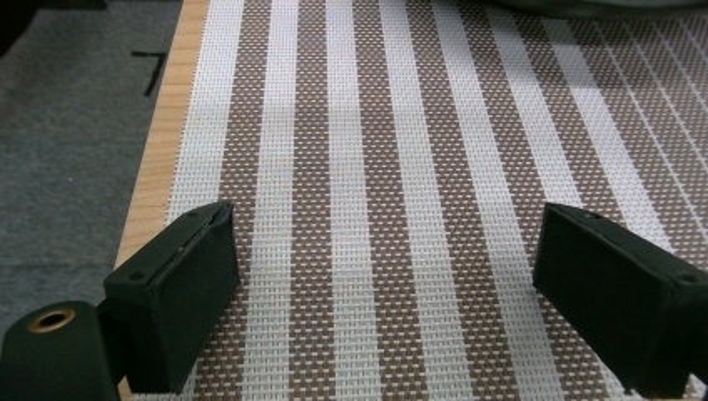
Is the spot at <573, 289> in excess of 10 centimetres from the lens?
nope

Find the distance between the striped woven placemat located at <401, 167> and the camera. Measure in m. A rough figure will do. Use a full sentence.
From the viewpoint of this photo, the striped woven placemat located at <401, 167> is 0.12 metres away.

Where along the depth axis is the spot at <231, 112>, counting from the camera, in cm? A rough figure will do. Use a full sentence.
From the viewpoint of this photo, the spot at <231, 112> is 12 centimetres away.

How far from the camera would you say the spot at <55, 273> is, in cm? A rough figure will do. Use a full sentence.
The spot at <55, 273> appears at a camera distance of 73 centimetres.

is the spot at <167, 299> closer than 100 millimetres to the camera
yep

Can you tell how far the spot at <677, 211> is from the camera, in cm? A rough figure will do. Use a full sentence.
The spot at <677, 211> has a depth from the camera of 11 centimetres.

